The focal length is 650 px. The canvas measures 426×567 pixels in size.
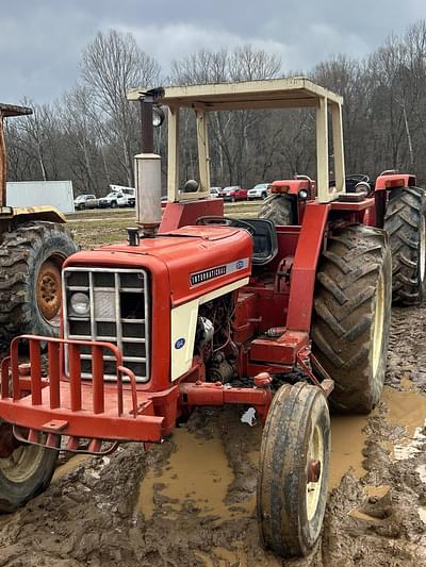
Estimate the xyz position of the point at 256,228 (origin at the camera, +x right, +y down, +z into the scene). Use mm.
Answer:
(327, -418, 4953)

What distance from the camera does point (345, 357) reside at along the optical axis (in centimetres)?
452

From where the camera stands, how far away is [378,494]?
386 cm

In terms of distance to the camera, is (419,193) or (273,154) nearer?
(419,193)

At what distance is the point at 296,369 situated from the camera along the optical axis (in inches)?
178

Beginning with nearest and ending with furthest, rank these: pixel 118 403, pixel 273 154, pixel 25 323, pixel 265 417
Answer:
pixel 118 403, pixel 265 417, pixel 25 323, pixel 273 154

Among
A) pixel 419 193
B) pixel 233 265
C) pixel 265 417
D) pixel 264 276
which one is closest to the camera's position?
pixel 265 417

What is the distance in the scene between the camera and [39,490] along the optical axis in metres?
3.89

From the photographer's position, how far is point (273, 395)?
3.78 metres

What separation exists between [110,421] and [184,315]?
793mm

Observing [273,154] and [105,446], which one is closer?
[105,446]

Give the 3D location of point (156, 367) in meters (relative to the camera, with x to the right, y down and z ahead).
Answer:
(-0.30, 0.44, 3.34)

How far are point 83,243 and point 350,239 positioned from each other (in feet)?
45.9

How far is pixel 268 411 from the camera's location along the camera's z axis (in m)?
3.31

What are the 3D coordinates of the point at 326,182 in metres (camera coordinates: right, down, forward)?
(0.85, -0.75, 4.89)

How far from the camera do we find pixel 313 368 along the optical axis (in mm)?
4655

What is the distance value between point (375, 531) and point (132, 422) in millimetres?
1513

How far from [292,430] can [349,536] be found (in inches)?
30.0

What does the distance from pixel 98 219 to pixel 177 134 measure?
23.6m

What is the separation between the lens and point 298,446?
10.1ft

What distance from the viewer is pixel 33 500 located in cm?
381

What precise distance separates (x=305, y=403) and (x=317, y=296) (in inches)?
58.1

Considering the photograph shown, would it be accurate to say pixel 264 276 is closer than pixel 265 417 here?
No
